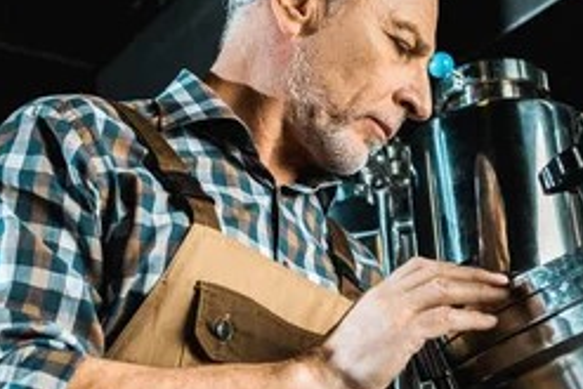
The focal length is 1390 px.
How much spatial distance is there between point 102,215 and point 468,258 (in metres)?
0.50

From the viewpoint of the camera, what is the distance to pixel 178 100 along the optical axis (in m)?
1.51

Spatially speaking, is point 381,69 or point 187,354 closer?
point 187,354

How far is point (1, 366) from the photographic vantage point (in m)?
1.14

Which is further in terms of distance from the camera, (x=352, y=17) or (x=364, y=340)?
(x=352, y=17)

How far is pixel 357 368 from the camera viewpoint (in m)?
1.14

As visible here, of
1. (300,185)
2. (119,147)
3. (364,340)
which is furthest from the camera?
(300,185)

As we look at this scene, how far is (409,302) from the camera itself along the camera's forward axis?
43.4 inches

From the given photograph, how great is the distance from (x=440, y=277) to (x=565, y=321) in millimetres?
118

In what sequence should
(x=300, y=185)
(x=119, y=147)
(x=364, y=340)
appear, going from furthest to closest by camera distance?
(x=300, y=185), (x=119, y=147), (x=364, y=340)

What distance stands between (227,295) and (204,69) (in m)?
1.62

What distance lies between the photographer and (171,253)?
1309 mm

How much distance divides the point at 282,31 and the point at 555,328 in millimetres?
717

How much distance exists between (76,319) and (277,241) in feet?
1.04

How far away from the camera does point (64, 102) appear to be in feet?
4.46

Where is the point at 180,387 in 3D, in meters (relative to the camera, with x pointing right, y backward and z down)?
(-0.09, -1.17, 0.16)

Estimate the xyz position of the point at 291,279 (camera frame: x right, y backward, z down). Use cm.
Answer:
(0, -138, 8)

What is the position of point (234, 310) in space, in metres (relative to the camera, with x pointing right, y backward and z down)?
(-0.05, -1.32, 0.11)

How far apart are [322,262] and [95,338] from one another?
15.3 inches

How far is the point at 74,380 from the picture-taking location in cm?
114

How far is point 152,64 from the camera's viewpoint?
318 cm

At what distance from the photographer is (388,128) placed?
1.63m
